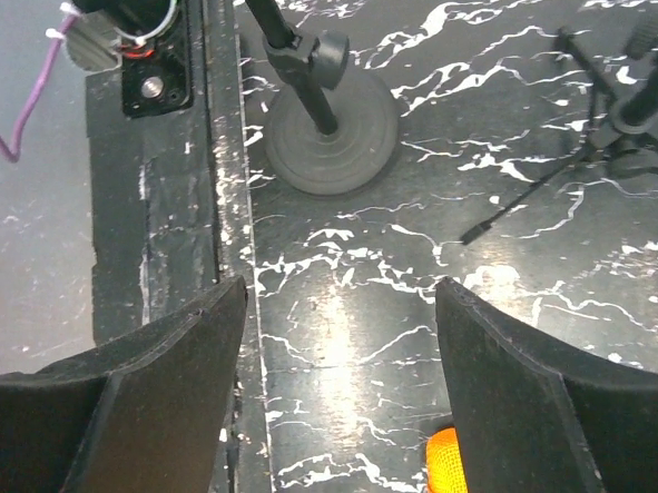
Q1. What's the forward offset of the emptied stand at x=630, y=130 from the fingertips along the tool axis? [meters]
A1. I'd say 0.113m.

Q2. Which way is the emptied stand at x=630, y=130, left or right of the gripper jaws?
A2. From what I can see, right.

